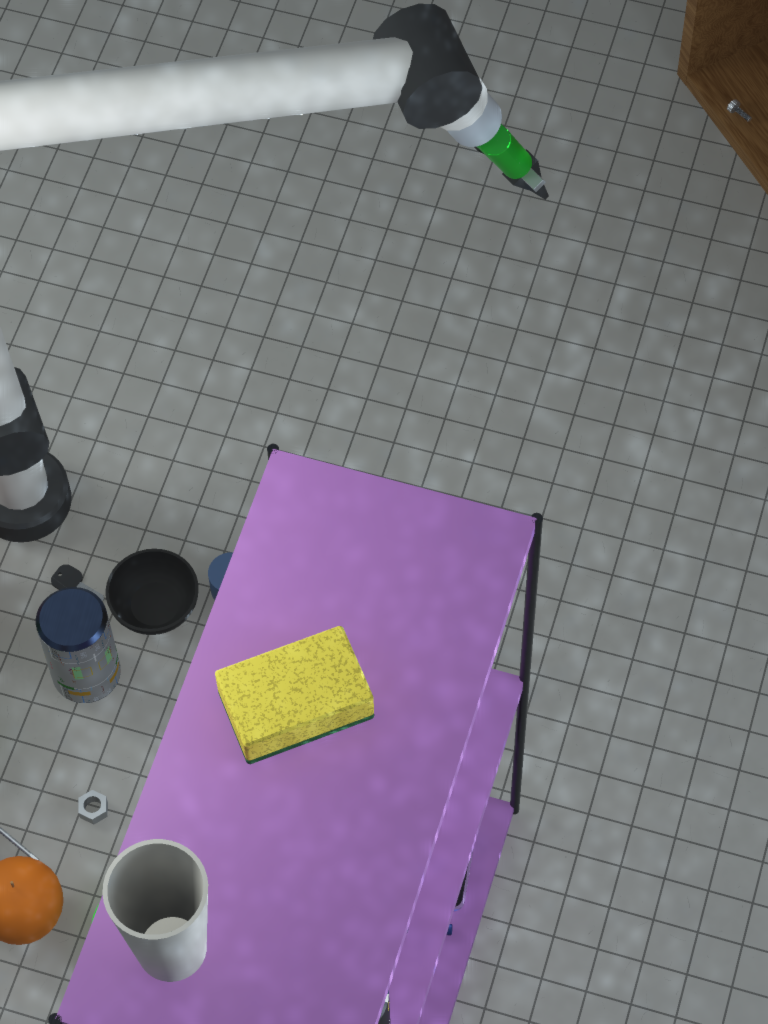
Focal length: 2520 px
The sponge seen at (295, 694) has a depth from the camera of 174 cm.
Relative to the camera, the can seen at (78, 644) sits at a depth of 229 cm.
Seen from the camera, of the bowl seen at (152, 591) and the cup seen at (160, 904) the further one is the bowl.
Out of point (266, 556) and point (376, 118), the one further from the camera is point (376, 118).
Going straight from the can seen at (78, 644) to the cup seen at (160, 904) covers 65 cm.
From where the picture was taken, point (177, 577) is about 245 cm away.
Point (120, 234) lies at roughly 266 cm from the camera.
